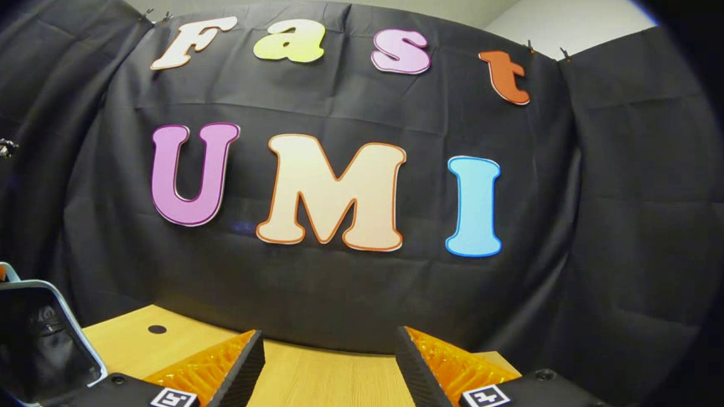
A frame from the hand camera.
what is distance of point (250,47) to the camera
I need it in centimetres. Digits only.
71.0
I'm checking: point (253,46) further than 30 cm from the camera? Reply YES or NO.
YES
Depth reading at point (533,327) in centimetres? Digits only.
73.0
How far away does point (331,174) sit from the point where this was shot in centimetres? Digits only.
67.5
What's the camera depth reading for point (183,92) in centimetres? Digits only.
64.7
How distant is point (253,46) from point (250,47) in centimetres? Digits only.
1.2
